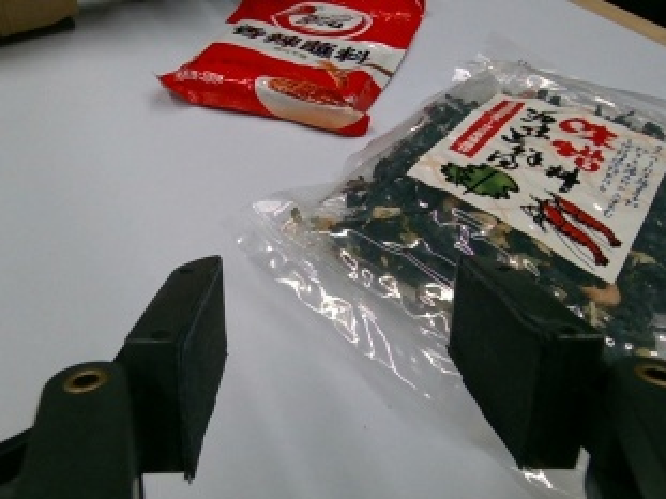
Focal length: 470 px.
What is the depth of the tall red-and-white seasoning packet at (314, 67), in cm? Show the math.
Actual span ≈ 15.4 cm
Edge pixels: (180, 67), (397, 67)
Apparent span = 397 - 180 = 217 px
Distance from the camera = focal length · actual span / apparent span = 470 · 15.4 / 217 = 33.4 cm
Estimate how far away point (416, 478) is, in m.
0.166
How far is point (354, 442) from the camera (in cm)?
17.4
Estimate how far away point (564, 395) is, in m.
0.070
